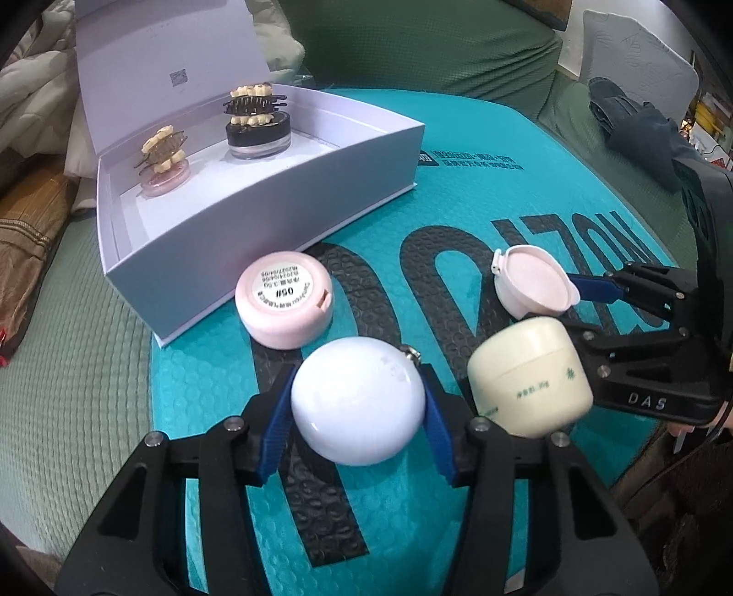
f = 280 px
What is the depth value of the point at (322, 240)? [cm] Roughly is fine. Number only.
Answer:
18
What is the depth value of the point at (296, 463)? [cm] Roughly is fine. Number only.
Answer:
10
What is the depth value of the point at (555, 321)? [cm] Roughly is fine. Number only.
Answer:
10
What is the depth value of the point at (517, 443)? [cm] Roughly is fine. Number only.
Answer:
7
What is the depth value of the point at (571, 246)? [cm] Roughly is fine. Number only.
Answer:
22
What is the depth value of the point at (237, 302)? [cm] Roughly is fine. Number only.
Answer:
13
